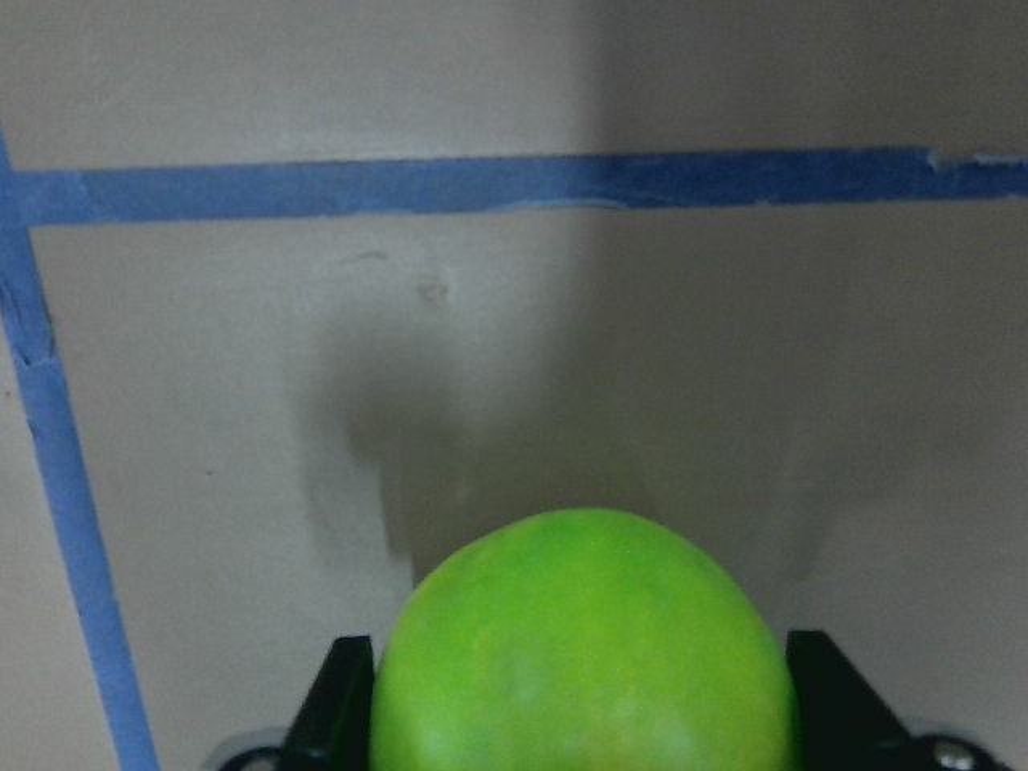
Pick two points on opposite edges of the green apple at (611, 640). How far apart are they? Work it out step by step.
Real span: about 7.3 cm
Edge pixels: (391, 640), (775, 640)
Span in the image = 775 - 391 = 384 px
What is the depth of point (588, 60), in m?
0.13
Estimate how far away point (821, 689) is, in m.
0.13
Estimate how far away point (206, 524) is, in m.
0.16
